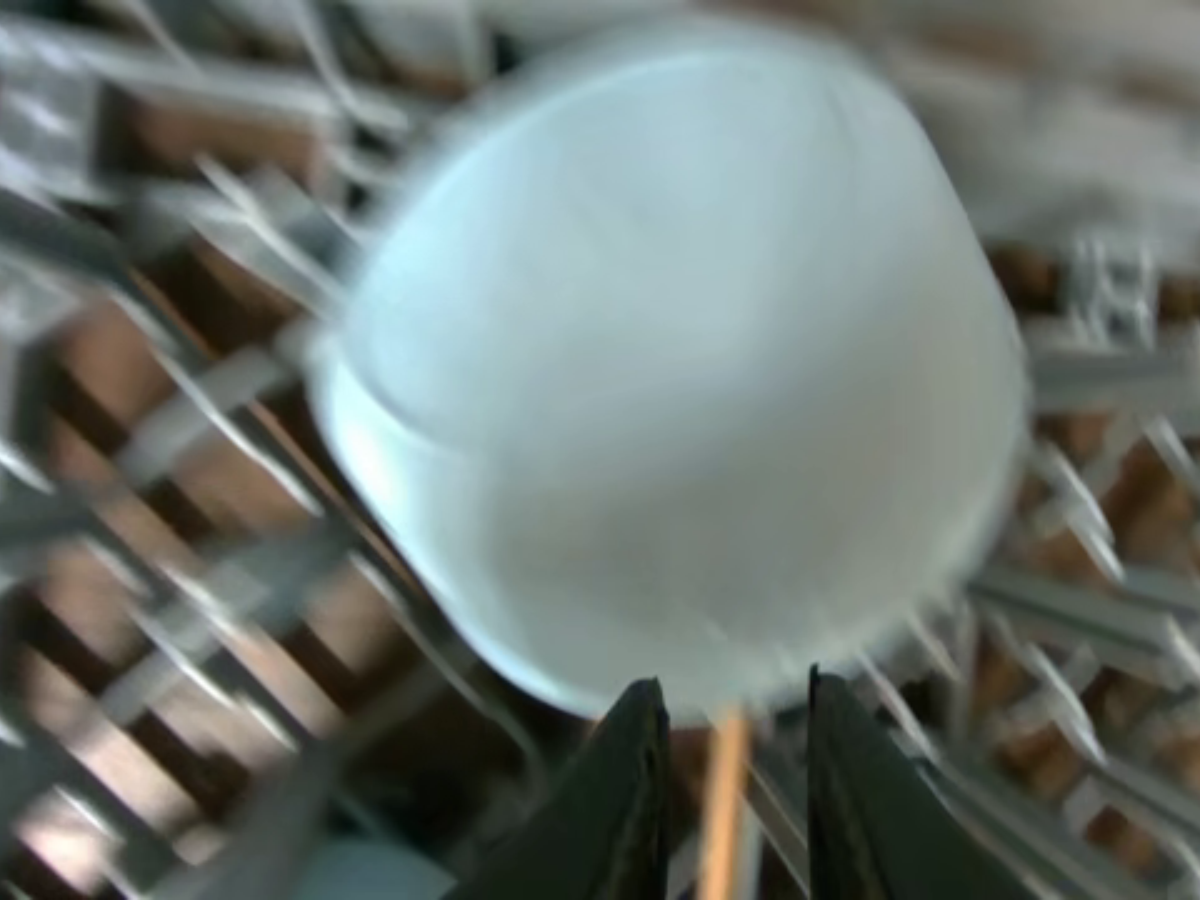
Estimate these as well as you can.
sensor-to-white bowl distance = 117 mm
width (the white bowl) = 100 mm
